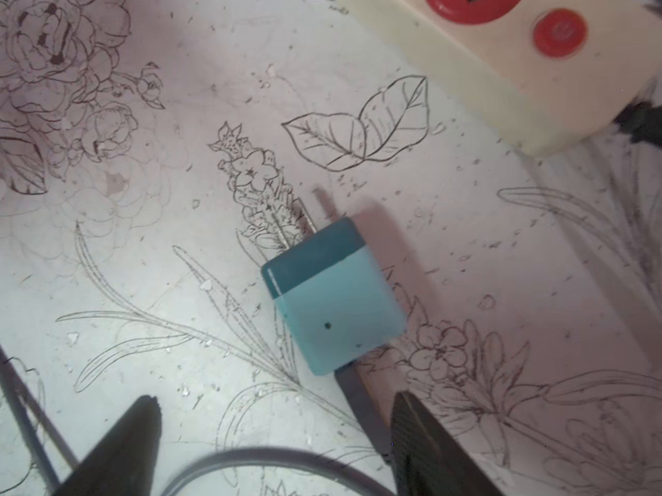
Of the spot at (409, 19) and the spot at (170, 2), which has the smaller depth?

The spot at (409, 19)

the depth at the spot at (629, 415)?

Approx. 15.8 centimetres

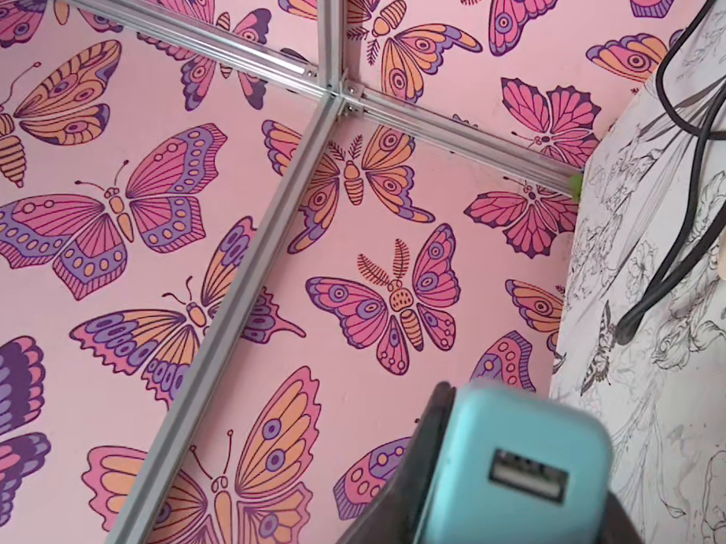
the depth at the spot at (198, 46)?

Approx. 83.8 centimetres

